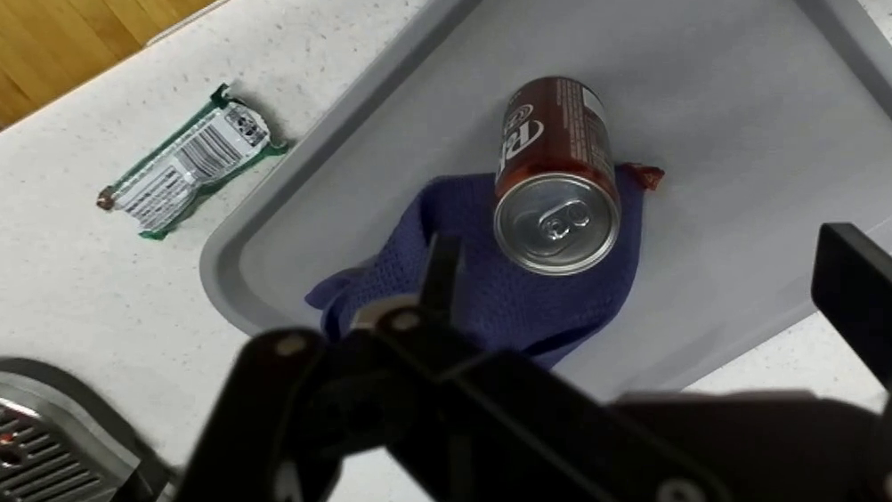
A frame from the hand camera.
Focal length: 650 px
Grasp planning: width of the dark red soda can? 5.2 cm.
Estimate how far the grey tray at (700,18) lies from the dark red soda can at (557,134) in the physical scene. 10.9 cm.
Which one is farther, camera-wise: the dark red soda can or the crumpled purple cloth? The crumpled purple cloth.
